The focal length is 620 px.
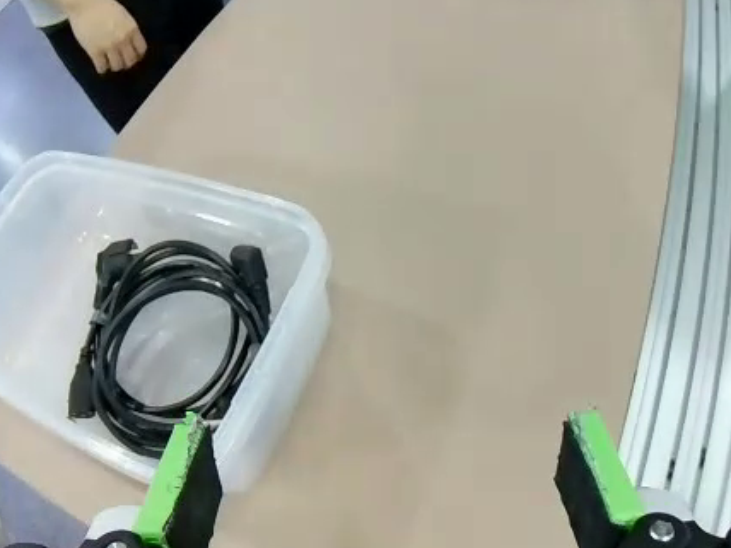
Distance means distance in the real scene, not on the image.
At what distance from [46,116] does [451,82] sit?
7.210 feet

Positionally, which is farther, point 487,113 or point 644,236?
point 487,113

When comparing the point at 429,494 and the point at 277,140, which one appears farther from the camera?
the point at 277,140

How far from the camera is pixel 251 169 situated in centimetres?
61.7

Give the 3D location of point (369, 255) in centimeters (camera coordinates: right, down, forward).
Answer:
(0.4, -1.6, 53.6)

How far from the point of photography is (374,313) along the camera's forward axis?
0.505 m

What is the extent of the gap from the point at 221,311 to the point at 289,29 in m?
0.405

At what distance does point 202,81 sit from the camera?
0.713m

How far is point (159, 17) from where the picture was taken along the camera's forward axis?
3.083ft

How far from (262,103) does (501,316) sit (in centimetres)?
36.6

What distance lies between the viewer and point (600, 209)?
0.521 m

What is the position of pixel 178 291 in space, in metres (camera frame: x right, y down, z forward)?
(-0.168, 0.015, 0.541)

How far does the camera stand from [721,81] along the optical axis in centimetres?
77.2

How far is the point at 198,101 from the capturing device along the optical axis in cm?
69.2

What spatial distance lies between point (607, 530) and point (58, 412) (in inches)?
19.93

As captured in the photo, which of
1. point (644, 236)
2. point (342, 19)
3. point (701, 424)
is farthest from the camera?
point (342, 19)

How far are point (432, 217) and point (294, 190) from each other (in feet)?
0.455

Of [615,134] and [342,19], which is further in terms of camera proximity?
[342,19]

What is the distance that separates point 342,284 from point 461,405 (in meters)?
0.147

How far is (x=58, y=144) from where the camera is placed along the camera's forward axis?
2147 millimetres

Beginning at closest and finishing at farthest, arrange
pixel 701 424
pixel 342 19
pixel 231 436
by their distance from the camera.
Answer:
pixel 231 436 < pixel 701 424 < pixel 342 19

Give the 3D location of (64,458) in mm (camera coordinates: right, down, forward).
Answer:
(-264, 160, 481)

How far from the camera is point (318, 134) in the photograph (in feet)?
2.054
